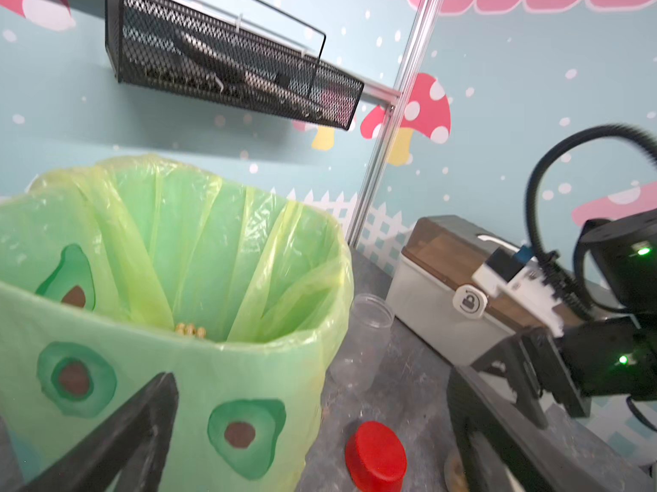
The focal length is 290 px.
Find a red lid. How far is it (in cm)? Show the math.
Position in the image: (374, 452)
Edges: (345, 456), (405, 456)
Size in pixels = 405 - 345 = 60 px
Actual size ~ 7.2 cm
Depth = focal length * actual size / size in pixels = 290 * 7.2 / 60 = 34.8 cm
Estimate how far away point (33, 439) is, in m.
0.15
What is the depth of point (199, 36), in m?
0.35
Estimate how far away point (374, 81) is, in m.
0.71
